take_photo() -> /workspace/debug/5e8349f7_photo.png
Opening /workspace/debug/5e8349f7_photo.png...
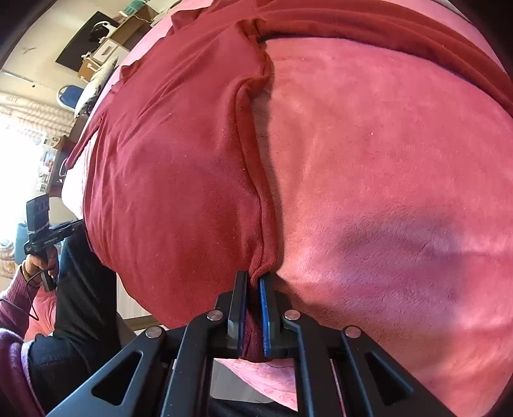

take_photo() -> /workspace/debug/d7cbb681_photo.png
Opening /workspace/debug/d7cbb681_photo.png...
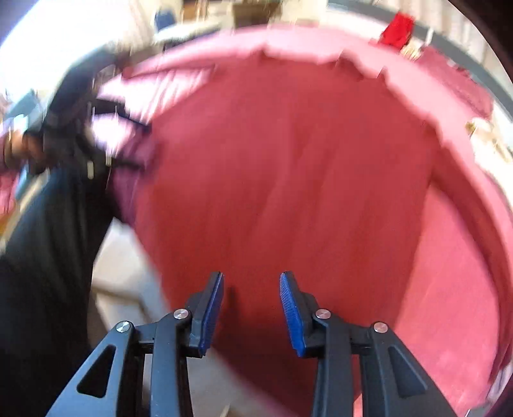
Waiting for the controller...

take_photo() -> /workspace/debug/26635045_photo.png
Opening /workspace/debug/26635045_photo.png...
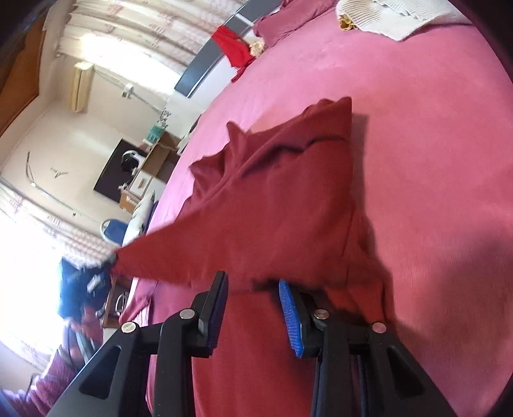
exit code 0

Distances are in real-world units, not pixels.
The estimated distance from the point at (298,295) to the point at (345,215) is 53 millimetres.
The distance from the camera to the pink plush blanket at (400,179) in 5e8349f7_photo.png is 75 millimetres.
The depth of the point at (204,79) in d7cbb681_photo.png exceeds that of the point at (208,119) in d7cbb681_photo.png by 69 millimetres.
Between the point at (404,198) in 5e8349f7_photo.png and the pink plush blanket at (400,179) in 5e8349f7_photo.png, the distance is 10 millimetres.
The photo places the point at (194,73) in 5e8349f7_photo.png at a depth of 149 millimetres.
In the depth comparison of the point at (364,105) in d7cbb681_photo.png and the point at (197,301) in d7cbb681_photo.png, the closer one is the point at (197,301) in d7cbb681_photo.png.
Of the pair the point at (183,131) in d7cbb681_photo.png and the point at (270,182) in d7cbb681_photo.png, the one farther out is the point at (183,131) in d7cbb681_photo.png.
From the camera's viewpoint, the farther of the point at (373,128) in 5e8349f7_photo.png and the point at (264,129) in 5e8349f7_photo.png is the point at (264,129) in 5e8349f7_photo.png.
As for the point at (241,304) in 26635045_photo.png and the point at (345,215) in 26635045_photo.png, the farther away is the point at (241,304) in 26635045_photo.png.
